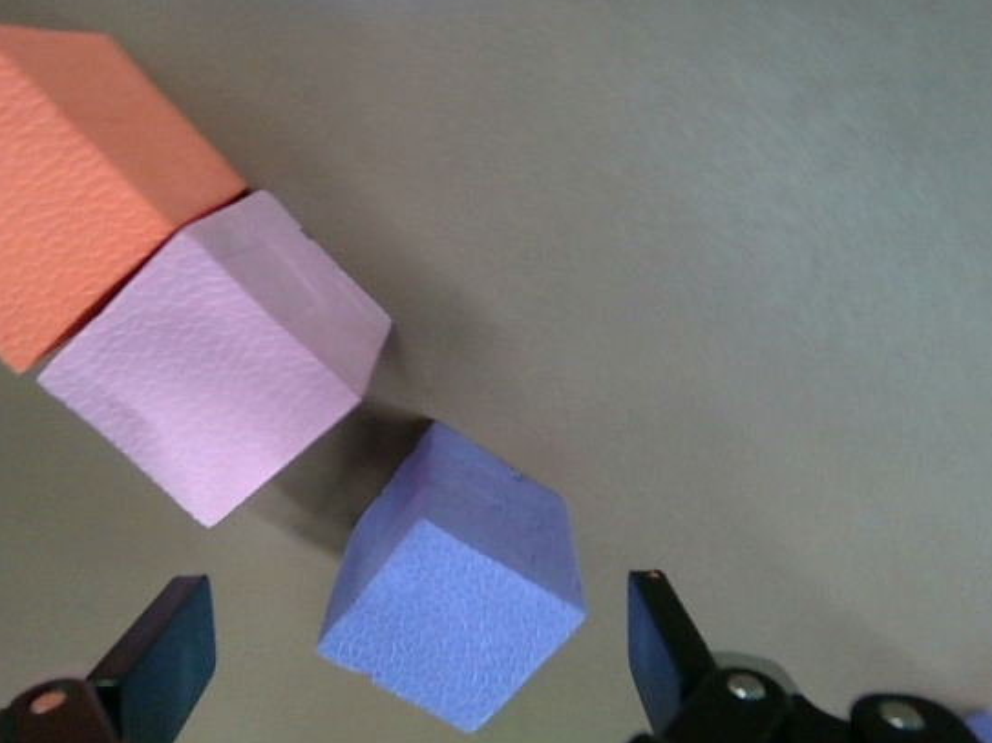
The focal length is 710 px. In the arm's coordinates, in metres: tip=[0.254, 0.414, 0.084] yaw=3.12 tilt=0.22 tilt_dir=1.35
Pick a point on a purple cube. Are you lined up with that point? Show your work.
Purple cube: at (455, 586)
Spot straight below the gripper: (435, 485)
Gap right in the picture ≈ 0.006 m
Gap up in the picture ≈ -0.025 m
Picture right, in the arm's axes = (cos(yaw), sin(yaw)) = (cos(3.12), sin(3.12)) = (-1.000, 0.022)
Picture up, in the arm's axes = (-sin(yaw), cos(yaw)) = (-0.022, -1.000)
Move = gap right × picture right + gap up × picture up = 0.006 × (-1.000, 0.022) + (-0.025) × (-0.022, -1.000) = (-0.005, 0.025) m
Target = tip + move = (0.254, 0.414) + (-0.005, 0.025) = (0.249, 0.439) m
Length of the move = √((-0.005)² + 0.025²) = 0.025 m
Lined up (within 0.02 m)? 0.025 ≥ 0.02, so no
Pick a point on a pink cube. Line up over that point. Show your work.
Pink cube: at (218, 367)
Spot straight below the gripper: (435, 485)
Gap right in the picture ≈ -0.051 m
Gap up in the picture ≈ 0.044 m
Picture right, in the arm's axes = (cos(yaw), sin(yaw)) = (cos(3.12), sin(3.12)) = (-1.000, 0.022)
Picture up, in the arm's axes = (-sin(yaw), cos(yaw)) = (-0.022, -1.000)
Move = gap right × picture right + gap up × picture up = -0.051 × (-1.000, 0.022) + 0.044 × (-0.022, -1.000) = (0.050, -0.045) m
Target = tip + move = (0.254, 0.414) + (0.050, -0.045) = (0.304, 0.369) m
Length of the move = √(0.050² + (-0.045)²) = 0.067 m
Already lined up (within 0.02 m)? 0.067 ≥ 0.02, so no
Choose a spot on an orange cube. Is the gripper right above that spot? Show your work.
Orange cube: at (35, 185)
Spot straight below the gripper: (435, 485)
Gap right in the picture ≈ -0.089 m
Gap up in the picture ≈ 0.088 m
Picture right, in the arm's axes = (cos(yaw), sin(yaw)) = (cos(3.12), sin(3.12)) = (-1.000, 0.022)
Picture up, in the arm's axes = (-sin(yaw), cos(yaw)) = (-0.022, -1.000)
Move = gap right × picture right + gap up × picture up = -0.089 × (-1.000, 0.022) + 0.088 × (-0.022, -1.000) = (0.087, -0.090) m
Target = tip + move = (0.254, 0.414) + (0.087, -0.090) = (0.341, 0.324) m
Length of the move = √(0.087² + (-0.090)²) = 0.125 m
Lined up (within 0.02 m)? 0.125 ≥ 0.02, so no
